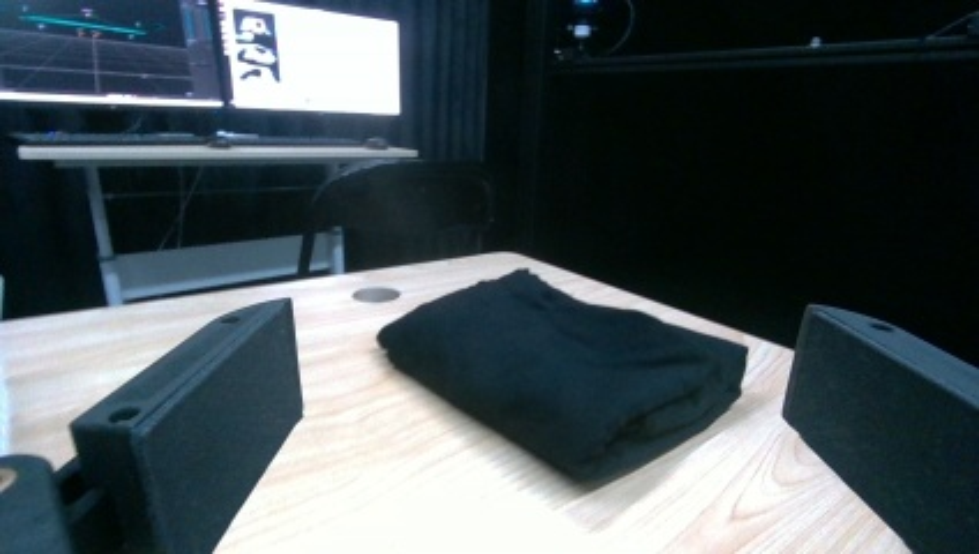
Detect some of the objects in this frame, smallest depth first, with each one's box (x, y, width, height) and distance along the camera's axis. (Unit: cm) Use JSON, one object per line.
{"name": "white desk", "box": [0, 254, 907, 300], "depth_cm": 26.9}
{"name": "folded black cloth", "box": [379, 270, 367, 212], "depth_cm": 27.2}
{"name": "black chair", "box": [298, 162, 196, 115], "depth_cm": 97.0}
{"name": "black keyboard", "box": [9, 132, 356, 13], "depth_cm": 120.4}
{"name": "computer monitor", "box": [0, 0, 224, 108], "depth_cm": 133.5}
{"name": "white desk", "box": [18, 145, 400, 160], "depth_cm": 163.1}
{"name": "black curtain", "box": [0, 0, 490, 319], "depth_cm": 163.8}
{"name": "computer monitor", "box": [217, 0, 185, 115], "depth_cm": 167.9}

